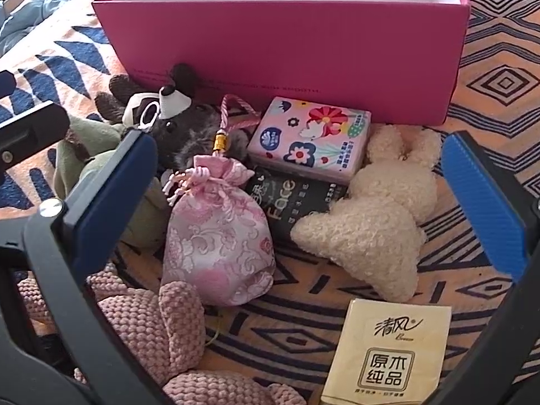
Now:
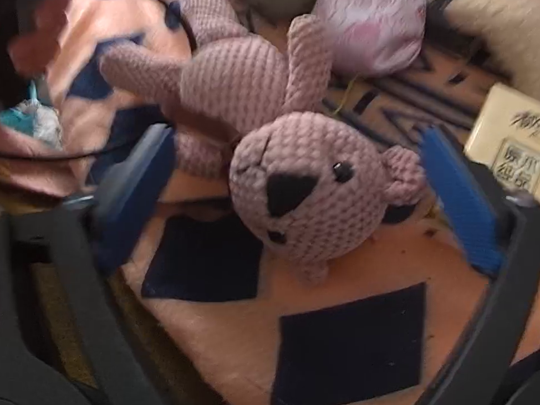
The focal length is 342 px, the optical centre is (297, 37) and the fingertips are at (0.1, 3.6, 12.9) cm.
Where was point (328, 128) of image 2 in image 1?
[209, 391]
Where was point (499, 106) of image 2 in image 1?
[359, 321]
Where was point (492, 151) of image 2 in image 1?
[358, 363]
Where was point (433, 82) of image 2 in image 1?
[298, 291]
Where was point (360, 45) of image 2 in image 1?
[214, 289]
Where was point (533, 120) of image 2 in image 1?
[395, 324]
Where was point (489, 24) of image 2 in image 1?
[334, 255]
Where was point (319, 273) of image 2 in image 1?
out of view
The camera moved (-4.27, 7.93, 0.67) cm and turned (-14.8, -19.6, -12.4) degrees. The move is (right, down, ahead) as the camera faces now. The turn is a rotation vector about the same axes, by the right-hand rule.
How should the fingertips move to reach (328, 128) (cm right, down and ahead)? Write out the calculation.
Match in image 1: (209, 391)
Lens distortion: too large to triangulate
Depth by eye ≈ 11.2 cm
Right of the camera = (x - centre x) · depth / focal length = (328 - 297) · 11.2 / 342 = 1.0 cm
Down from the camera = (y - centre y) · depth / focal length = (128 - 37) · 11.2 / 342 = 3.0 cm
Offset = (right, down, depth) - fingertips = (1.0, 3.0, 11.2) - (0.1, 3.6, 12.9) = (0.9, -0.6, -1.7) cm
Between the fingers? maybe
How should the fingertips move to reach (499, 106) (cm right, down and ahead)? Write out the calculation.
Match in image 1: (359, 321)
Lens distortion: too large to triangulate
Depth by eye ≈ 13.2 cm
Right of the camera ≈ 9.1 cm
Down from the camera ≈ 3.1 cm
Offset = (right, down, depth) - fingertips = (9.1, 3.1, 13.2) - (0.1, 3.6, 12.9) = (9.0, -0.5, 0.3) cm
Between the fingers? no
